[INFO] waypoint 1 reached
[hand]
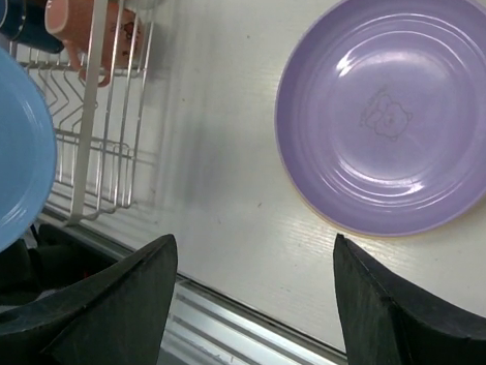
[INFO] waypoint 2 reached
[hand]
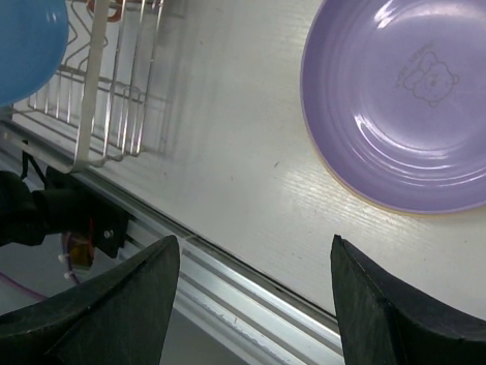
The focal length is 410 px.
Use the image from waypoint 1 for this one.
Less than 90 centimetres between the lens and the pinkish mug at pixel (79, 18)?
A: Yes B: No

A

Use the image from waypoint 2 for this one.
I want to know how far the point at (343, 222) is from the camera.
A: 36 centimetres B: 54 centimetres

A

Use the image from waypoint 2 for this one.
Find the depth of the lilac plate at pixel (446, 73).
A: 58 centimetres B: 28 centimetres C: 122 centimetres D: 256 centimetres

B

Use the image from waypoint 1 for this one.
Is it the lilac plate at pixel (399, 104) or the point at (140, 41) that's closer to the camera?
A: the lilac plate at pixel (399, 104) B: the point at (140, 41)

A

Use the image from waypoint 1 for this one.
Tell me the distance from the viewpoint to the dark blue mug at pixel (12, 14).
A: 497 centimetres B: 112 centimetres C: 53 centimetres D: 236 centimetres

C

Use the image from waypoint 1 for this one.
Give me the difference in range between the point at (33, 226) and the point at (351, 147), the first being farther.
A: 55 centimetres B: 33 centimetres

B

